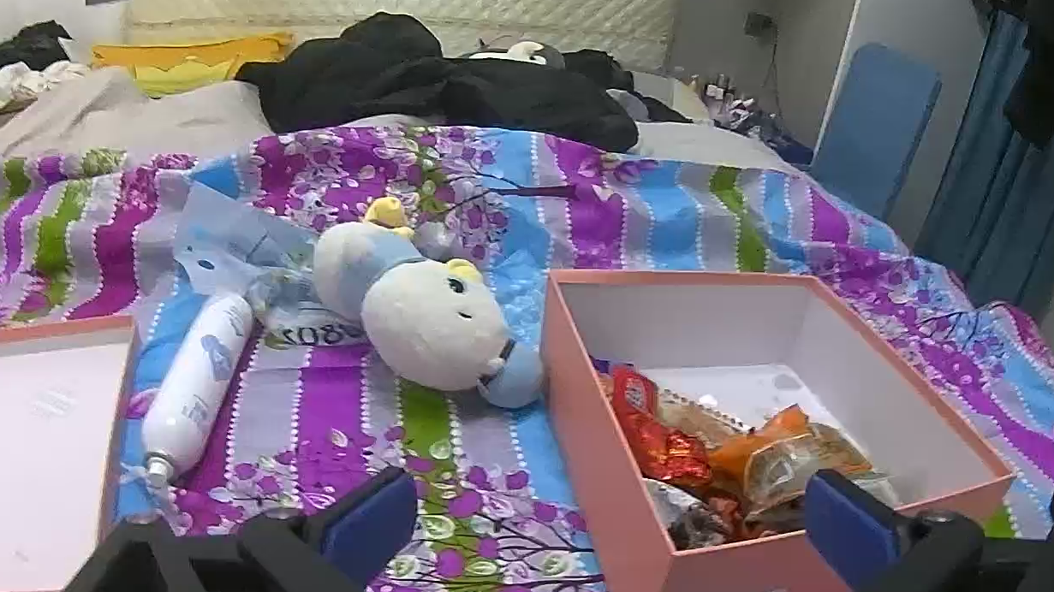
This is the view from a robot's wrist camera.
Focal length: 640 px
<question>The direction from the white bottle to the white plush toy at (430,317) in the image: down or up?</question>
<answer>up</answer>
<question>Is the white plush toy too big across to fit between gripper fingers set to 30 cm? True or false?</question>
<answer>False.</answer>
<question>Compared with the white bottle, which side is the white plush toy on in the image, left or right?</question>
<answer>right</answer>
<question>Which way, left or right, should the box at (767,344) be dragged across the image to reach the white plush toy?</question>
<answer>left</answer>
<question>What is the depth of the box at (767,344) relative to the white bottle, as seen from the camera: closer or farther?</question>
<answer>farther</answer>
